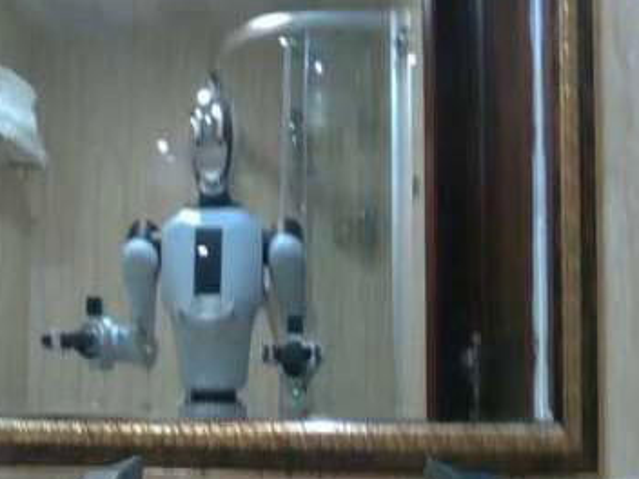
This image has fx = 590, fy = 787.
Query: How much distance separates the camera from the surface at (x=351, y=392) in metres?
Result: 2.30
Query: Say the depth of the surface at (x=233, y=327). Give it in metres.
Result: 1.34
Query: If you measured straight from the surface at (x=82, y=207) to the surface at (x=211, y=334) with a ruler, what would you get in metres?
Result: 1.32
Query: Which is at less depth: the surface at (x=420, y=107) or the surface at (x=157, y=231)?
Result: surface at (x=157, y=231)
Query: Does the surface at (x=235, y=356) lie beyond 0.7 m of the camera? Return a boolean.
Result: true
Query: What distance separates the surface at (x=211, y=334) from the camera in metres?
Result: 1.32
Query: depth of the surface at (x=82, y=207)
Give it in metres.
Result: 2.38
